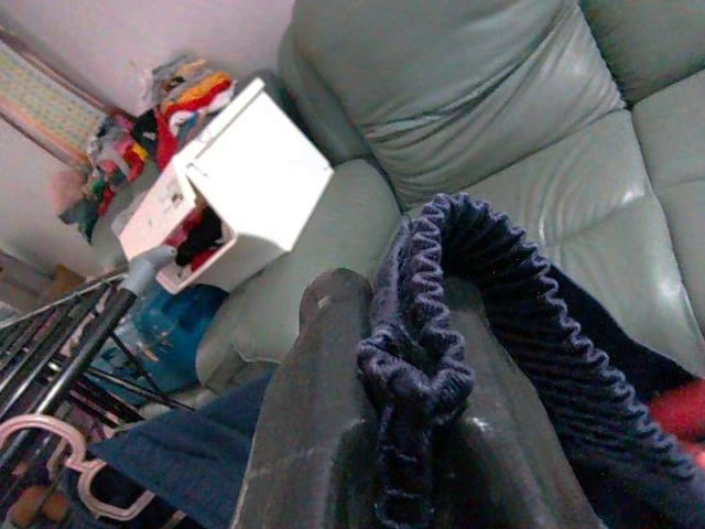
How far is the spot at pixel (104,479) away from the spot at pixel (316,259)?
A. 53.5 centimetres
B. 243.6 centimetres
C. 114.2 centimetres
A
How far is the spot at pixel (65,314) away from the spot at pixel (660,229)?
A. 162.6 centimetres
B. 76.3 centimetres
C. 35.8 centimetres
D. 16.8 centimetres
B
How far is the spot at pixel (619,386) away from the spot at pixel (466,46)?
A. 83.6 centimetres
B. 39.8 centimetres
A
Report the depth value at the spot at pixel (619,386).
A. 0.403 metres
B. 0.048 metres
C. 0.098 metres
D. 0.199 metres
C
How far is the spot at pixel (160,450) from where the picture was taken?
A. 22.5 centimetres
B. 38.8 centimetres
B
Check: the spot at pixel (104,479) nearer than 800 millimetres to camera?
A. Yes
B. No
A
